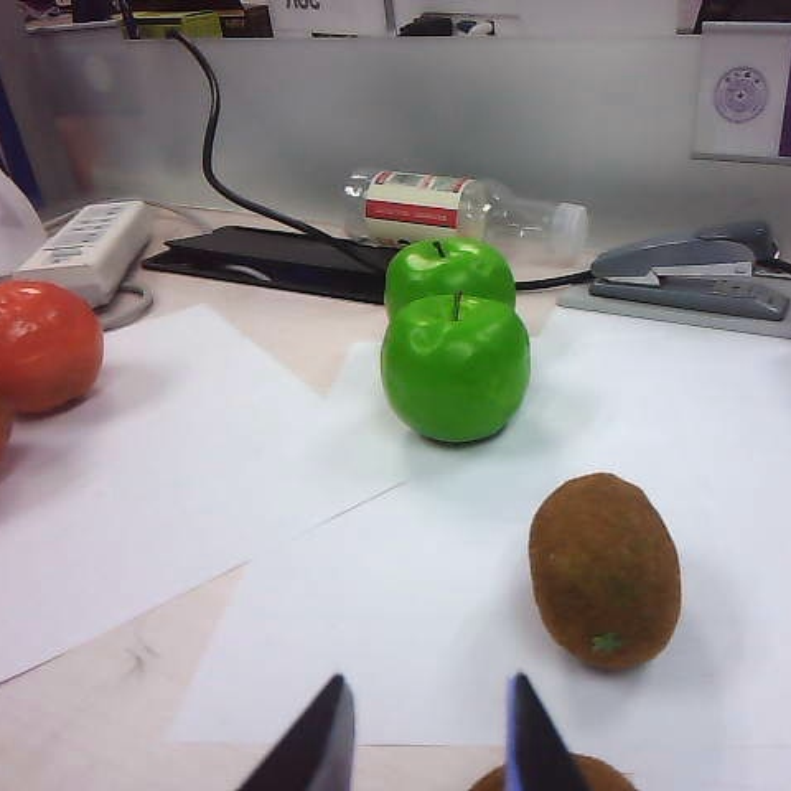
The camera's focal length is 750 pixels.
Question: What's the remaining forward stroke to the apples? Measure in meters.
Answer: 0.253

